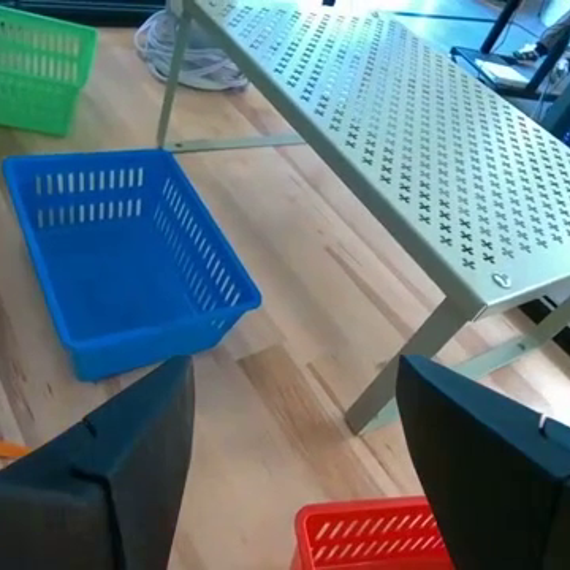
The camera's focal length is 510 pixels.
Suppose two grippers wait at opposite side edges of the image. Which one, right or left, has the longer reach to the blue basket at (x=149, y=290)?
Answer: right
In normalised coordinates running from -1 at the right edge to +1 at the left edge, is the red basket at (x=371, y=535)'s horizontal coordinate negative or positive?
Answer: negative
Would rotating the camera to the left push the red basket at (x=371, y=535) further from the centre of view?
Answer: yes
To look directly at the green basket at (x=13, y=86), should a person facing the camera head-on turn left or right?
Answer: right
